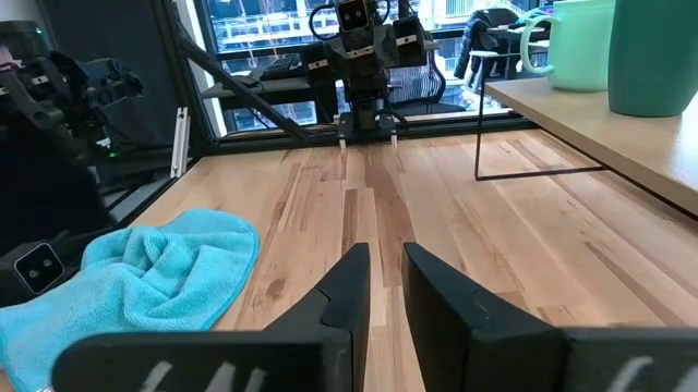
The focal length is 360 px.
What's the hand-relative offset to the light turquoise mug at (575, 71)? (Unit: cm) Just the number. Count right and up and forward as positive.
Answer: (23.4, 5.0, 32.0)
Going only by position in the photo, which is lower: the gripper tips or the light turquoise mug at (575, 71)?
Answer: the gripper tips
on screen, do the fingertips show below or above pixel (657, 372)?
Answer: above
